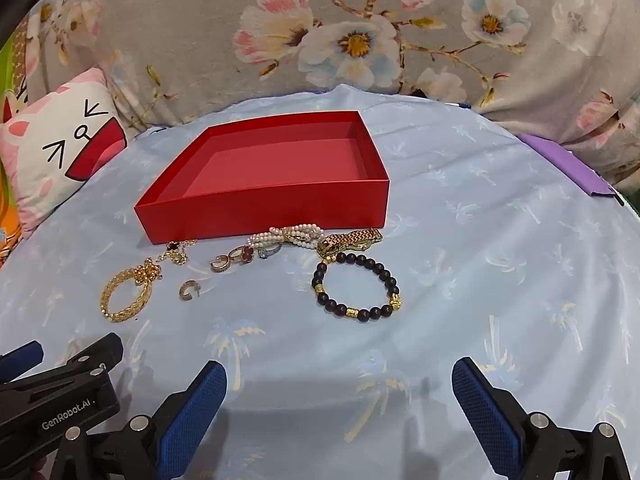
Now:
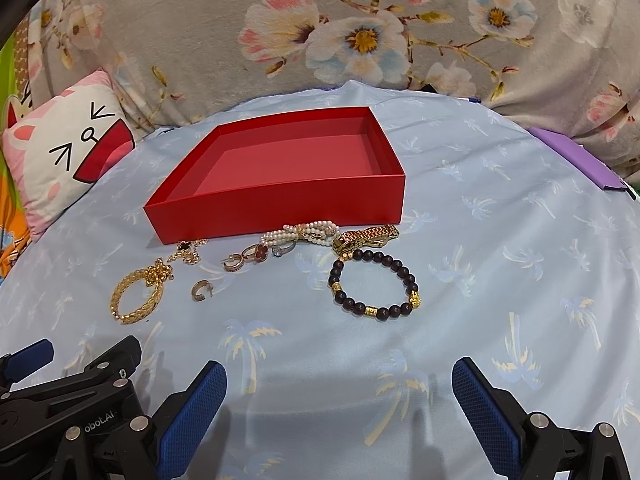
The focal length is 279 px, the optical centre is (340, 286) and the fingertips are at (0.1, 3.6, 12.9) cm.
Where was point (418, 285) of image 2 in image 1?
[398, 287]
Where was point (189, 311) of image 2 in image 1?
[177, 310]
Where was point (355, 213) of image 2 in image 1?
[340, 216]
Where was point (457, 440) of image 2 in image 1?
[435, 438]
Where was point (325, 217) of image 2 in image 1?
[310, 220]
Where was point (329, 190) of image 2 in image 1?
[315, 194]
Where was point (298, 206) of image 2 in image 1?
[285, 208]
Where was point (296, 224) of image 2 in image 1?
[282, 226]
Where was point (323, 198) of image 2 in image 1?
[309, 201]
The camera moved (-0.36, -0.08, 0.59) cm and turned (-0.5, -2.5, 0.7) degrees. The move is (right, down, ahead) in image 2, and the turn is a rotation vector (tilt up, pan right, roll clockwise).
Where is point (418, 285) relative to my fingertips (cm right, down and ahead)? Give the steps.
Same point in image 1: (398, 287)
Lens distortion: small
Without the rotation = (398, 287) rotated by (0.5, 2.5, -0.7) degrees = (411, 284)
Disparity in x = 411 - 418 = -7 px, too small to triangulate
Depth ≈ 19.7 cm
Right of the camera = (x - centre x) * depth / focal length = (418 - 340) * 19.7 / 279 = 5.5 cm
Down from the camera = (y - centre y) * depth / focal length = (285 - 286) * 19.7 / 279 = -0.1 cm
Offset = (right, down, depth) - fingertips = (5.5, -0.1, 19.7) - (0.1, 3.6, 12.9) = (5.4, -3.7, 6.8) cm
Is that point where the fingertips would close? no
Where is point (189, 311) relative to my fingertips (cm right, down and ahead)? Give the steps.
Same point in image 1: (177, 310)
Lens distortion: too large to triangulate
Depth ≈ 19.1 cm
Right of the camera ≈ -11.6 cm
Down from the camera ≈ 1.9 cm
Offset = (right, down, depth) - fingertips = (-11.6, 1.9, 19.1) - (0.1, 3.6, 12.9) = (-11.7, -1.7, 6.2) cm
Is that point where the fingertips would close? no
